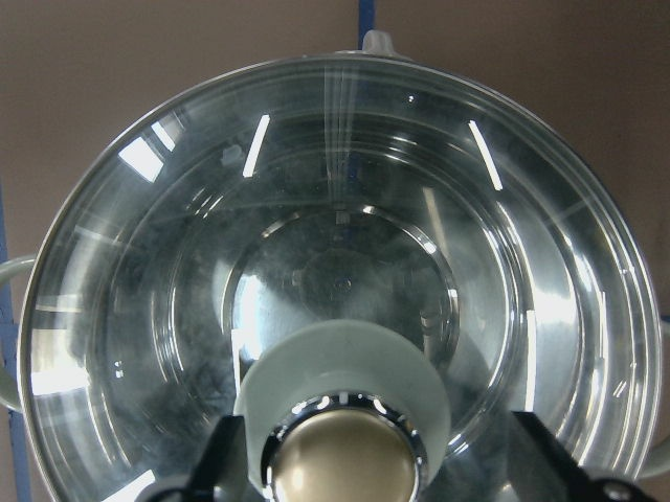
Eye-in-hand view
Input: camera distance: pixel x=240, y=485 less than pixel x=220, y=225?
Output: Yes
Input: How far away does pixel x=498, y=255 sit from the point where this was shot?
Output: Approximately 9.6 inches
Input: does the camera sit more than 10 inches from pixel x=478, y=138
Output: No
